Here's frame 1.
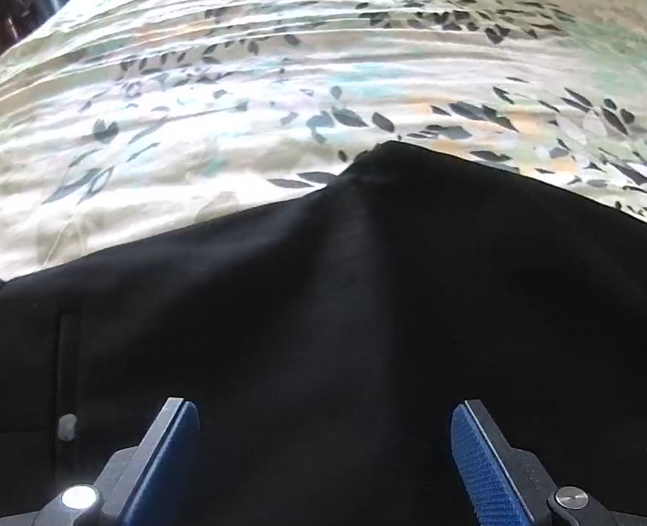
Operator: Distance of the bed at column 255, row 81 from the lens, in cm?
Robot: 42.2 cm
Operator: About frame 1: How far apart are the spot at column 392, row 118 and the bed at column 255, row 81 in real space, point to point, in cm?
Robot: 15.1 cm
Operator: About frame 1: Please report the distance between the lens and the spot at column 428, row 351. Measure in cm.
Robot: 19.3 cm
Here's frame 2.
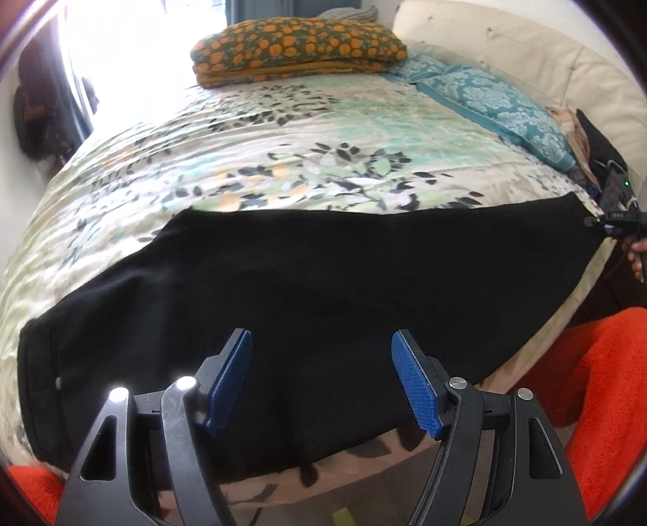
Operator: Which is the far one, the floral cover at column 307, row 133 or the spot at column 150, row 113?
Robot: the spot at column 150, row 113
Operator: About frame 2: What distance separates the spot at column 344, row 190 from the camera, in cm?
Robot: 31.5 cm
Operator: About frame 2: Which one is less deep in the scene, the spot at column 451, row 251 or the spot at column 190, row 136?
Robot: the spot at column 451, row 251
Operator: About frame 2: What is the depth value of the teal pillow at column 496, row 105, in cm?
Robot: 52.5 cm
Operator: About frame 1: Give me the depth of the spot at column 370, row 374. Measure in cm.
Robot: 18.3 cm
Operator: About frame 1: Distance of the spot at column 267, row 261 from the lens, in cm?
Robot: 22.0 cm
